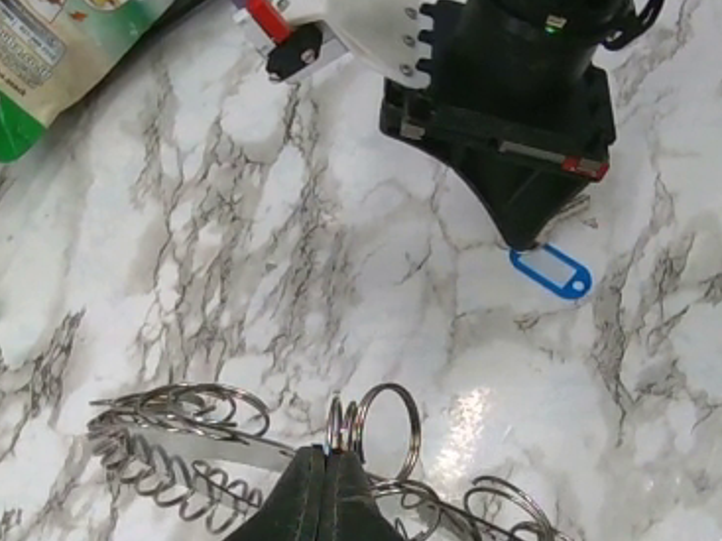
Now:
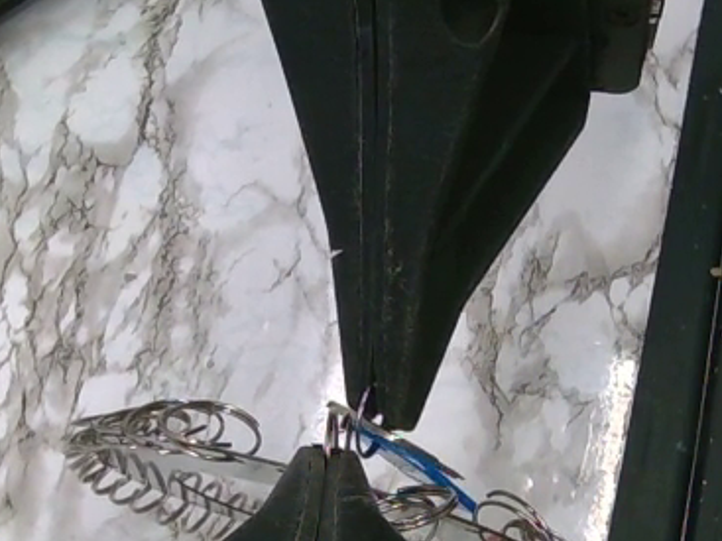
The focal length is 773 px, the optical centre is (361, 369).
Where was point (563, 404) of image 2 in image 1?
[690, 406]
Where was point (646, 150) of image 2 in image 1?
out of view
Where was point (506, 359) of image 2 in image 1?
[632, 358]
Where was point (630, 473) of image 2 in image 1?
out of view
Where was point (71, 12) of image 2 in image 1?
[229, 21]
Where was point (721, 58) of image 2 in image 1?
out of view
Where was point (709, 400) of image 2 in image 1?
out of view
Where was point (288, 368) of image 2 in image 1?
[414, 358]
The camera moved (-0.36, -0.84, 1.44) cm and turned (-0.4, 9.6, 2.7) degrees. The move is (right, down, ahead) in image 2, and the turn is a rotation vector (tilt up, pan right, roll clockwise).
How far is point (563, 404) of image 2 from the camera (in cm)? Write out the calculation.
Same point in image 1: (690, 406)
Lens distortion: small
With the camera's turn undone = (690, 406) rotated by (0.4, -9.6, -2.7) degrees = (547, 387)
Disparity in y = 387 − 404 = -17 px
Pixels from centre = 387 − 369 = 18 px
Depth = (focal length × move down − pixels from centre × move ahead) ÷ disparity = (773 × (-0.84) − 18 × 1.44) ÷ (-17) = (-649.32 − 25.92) ÷ (-17) = -675.24 ÷ (-17) = 39.7 cm
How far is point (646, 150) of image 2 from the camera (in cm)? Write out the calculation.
Same point in image 1: out of view, so can't triangulate
Depth ≈ 43.8 cm
